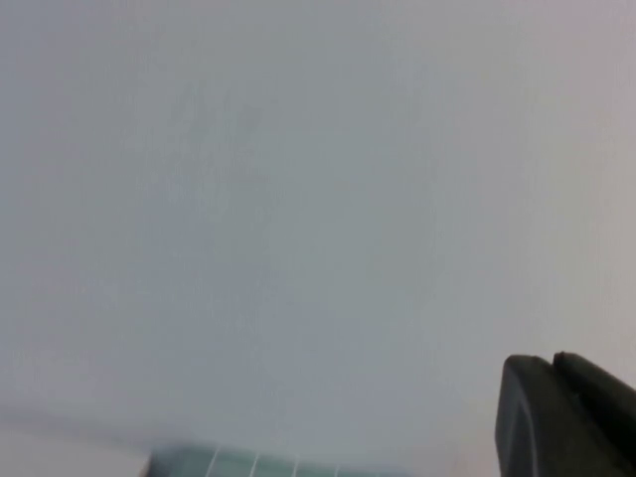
What's the camera's distance to point [61, 268]? Tell me briefly. Answer: In this image, the depth of point [61, 268] is roughly 63.3 centimetres.
what depth is point [73, 244] at
Tell me briefly. Answer: The estimated depth of point [73, 244] from the camera is 61.8 centimetres.
Which is nearer to the camera, would you say: point [163, 163] or point [171, 410]? Tell me briefly. Answer: For point [163, 163] versus point [171, 410], closer to the camera is point [163, 163].
What depth would a depth sensor at the camera report for point [447, 170]? Tell me briefly. Answer: Looking through the camera, point [447, 170] is about 54.1 centimetres away.
What distance is point [16, 159] from the camera at? Tell me briefly. Answer: Measured from the camera, point [16, 159] is 58.2 centimetres away.
